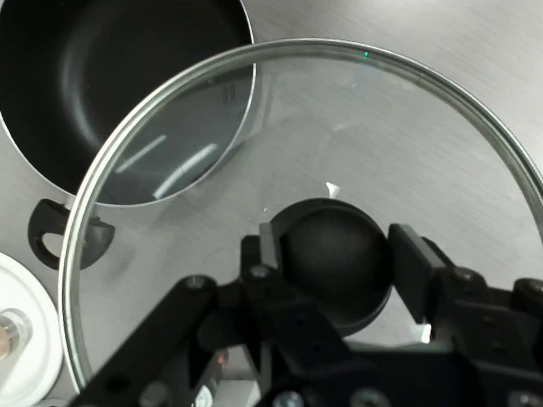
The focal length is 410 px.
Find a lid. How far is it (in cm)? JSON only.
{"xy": [425, 182], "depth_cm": 43.9}
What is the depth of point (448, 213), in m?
0.440
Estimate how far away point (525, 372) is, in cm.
8.2
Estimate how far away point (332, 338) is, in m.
0.093
